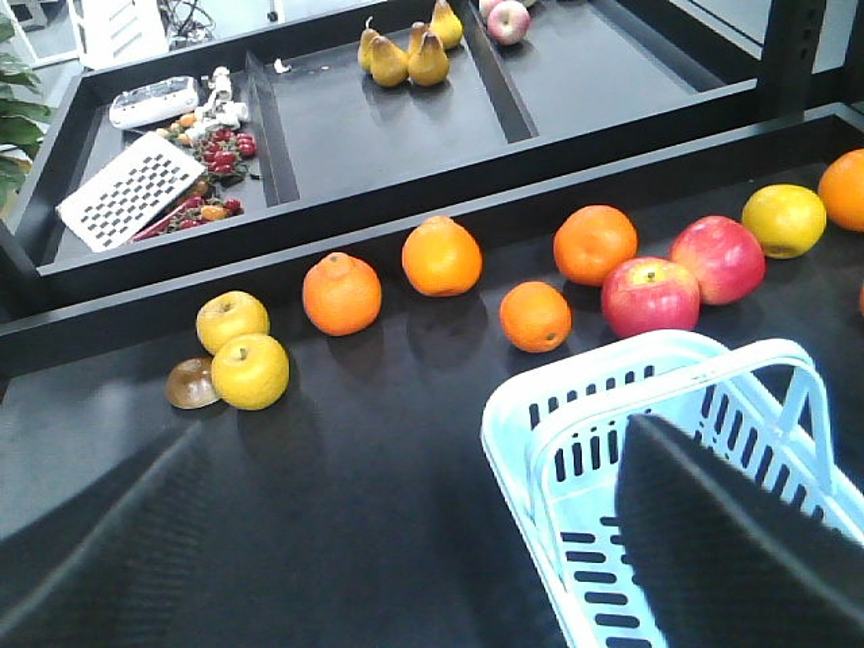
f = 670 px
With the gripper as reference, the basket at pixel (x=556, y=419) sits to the right.
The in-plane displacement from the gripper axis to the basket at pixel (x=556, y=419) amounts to 7.9 centimetres to the right and 12.4 centimetres down.
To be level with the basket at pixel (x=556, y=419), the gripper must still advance 21.2 centimetres.
